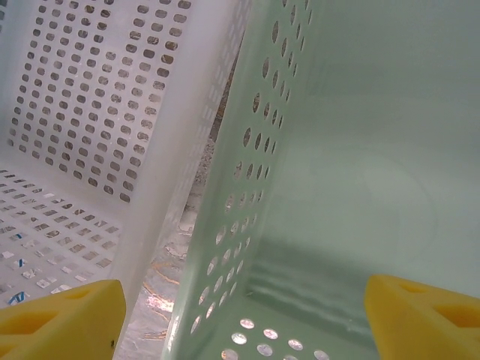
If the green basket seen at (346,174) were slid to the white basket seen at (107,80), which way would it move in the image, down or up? up
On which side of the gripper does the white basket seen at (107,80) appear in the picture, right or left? left
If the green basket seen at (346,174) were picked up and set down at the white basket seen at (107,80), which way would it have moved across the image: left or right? left
